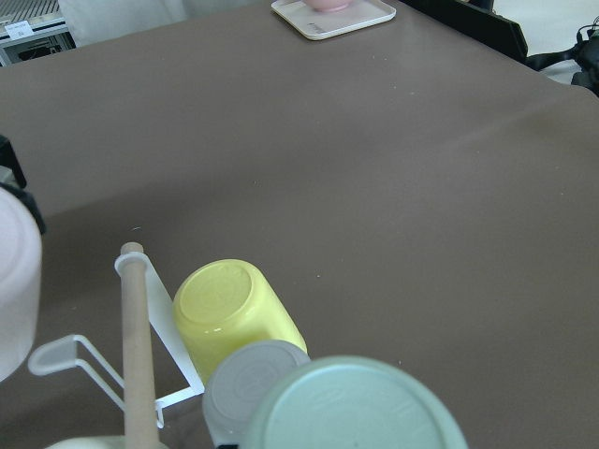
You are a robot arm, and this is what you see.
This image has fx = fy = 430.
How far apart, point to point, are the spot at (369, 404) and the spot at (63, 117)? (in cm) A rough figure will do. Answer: Estimated: 90 centimeters.
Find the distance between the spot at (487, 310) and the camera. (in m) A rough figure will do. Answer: The camera is 0.40 meters from the spot at (487, 310).
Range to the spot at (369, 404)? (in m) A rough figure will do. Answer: The spot at (369, 404) sits about 0.12 meters away.
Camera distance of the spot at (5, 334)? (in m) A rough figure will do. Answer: Depth: 0.18 meters.
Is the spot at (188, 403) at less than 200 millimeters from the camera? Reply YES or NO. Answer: NO.
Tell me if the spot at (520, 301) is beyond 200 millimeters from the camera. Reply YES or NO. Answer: YES.
